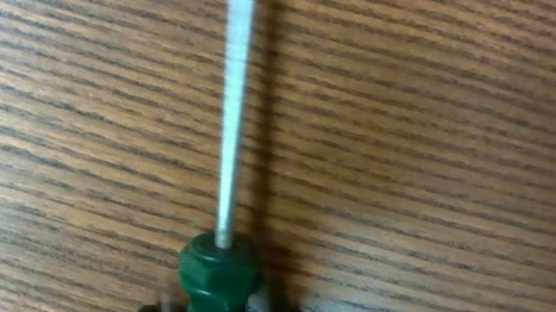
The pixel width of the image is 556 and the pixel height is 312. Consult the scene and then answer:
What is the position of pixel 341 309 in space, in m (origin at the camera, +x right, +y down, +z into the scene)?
(0.013, 0.033, 0.098)

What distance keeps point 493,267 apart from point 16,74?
102 mm

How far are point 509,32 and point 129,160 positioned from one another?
73 millimetres

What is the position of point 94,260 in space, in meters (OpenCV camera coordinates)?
(-0.038, 0.022, 0.089)

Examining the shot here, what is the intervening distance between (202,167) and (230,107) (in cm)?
1.3

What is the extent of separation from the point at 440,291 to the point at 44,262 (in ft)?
0.272

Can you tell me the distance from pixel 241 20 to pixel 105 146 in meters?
0.034

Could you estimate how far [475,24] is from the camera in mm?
85

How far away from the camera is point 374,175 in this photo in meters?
0.091

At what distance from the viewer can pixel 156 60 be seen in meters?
0.080

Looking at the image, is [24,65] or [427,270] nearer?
[24,65]

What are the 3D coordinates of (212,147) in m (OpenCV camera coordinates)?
(-0.013, -0.002, 0.086)

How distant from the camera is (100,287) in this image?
0.299ft

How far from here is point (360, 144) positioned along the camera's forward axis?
8.9 cm

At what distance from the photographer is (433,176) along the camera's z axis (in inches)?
3.65

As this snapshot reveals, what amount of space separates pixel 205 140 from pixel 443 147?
0.046 meters

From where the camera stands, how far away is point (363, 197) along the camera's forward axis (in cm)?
9.2

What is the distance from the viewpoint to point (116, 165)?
8.5 centimetres

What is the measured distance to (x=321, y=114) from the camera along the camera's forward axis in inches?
3.42
